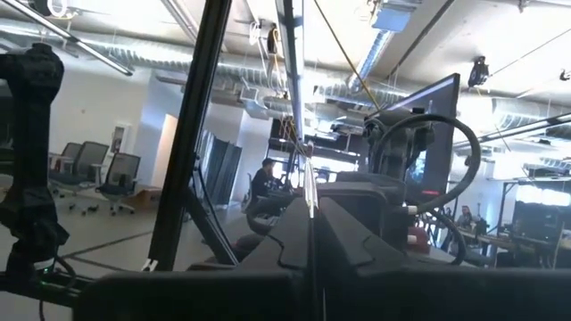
Compute the depth of the spot at 553,77 in camera coordinates. Measure in feet.
Looking through the camera, the spot at 553,77 is about 11.4ft away.
What's the difference between how far the spot at 151,204 is and how far the spot at 250,267 is from the camera (feet)?
Along the optical axis, the spot at 151,204 is offset behind the spot at 250,267 by 15.1ft.
Straight-line distance, the spot at 250,267 to the spot at 553,77 (feet)?
The direct distance between the spot at 250,267 and the spot at 553,77 works out to 15.9ft.
nearer the camera? the spot at 475,306 or the spot at 69,153
Out of the spot at 475,306 and the spot at 69,153, closest to the camera is the spot at 475,306.
Which of these is closer to the viewer: the spot at 391,159 or the spot at 508,14?
Looking at the spot at 391,159 and the spot at 508,14, the camera sits closer to the spot at 391,159.
Taking depth into account, what's the distance between the spot at 391,159 and the spot at 475,306 (feet)?
The direct distance between the spot at 391,159 and the spot at 475,306 works out to 1.0ft.
